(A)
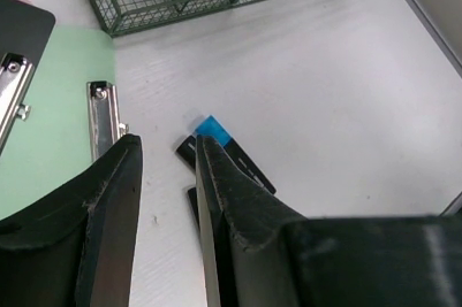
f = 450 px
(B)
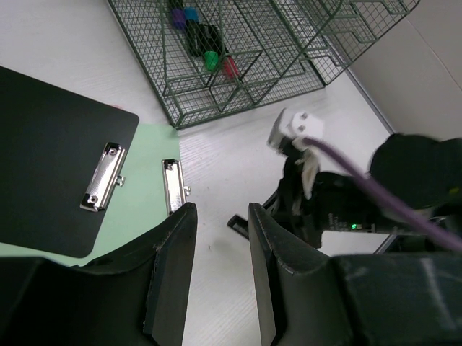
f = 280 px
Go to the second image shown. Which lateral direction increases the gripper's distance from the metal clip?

right

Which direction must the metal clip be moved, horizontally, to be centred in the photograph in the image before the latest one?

right

